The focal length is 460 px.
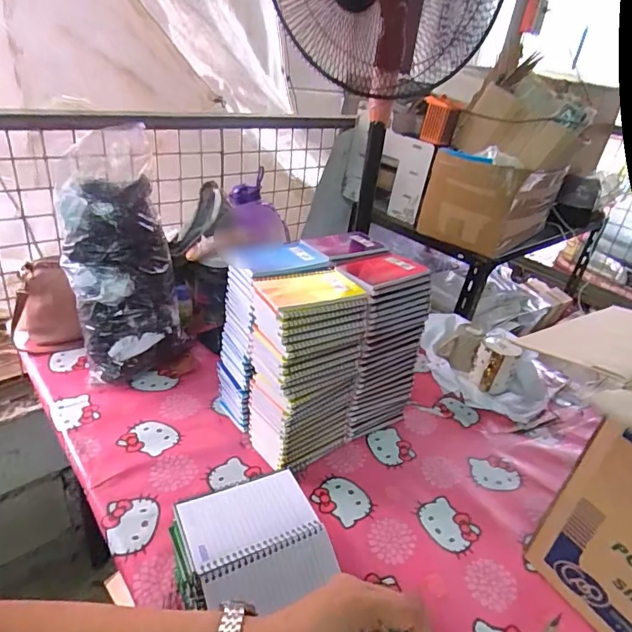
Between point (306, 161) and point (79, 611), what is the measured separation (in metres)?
1.188

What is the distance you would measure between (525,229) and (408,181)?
1.094 feet

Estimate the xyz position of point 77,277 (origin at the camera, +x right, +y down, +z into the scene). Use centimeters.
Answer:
(-39.5, -6.3, 76.6)

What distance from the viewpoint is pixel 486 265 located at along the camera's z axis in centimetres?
114.2

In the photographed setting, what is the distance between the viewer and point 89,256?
745 millimetres

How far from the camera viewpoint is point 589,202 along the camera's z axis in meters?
1.424

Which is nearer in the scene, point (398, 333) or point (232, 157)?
point (398, 333)

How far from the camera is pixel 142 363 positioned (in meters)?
0.804

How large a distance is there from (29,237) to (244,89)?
0.797 metres

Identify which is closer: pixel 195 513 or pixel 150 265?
pixel 195 513

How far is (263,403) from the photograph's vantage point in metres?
0.679

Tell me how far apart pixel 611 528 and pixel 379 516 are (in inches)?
10.95

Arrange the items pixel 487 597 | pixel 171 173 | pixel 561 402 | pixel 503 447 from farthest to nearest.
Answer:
1. pixel 171 173
2. pixel 561 402
3. pixel 503 447
4. pixel 487 597

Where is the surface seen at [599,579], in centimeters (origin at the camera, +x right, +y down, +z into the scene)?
(32.2, 29.9, 52.4)

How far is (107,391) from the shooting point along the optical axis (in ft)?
2.598

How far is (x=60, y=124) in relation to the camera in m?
0.850

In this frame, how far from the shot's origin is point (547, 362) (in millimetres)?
1007

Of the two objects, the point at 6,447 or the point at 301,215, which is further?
the point at 301,215

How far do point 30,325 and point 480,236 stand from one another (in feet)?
3.208

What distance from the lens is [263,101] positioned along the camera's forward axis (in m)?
1.458

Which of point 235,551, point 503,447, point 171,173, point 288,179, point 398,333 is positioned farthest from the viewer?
point 288,179

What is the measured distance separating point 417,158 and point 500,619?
1.021m

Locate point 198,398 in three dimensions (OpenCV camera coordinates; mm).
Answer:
(-206, 144, 811)
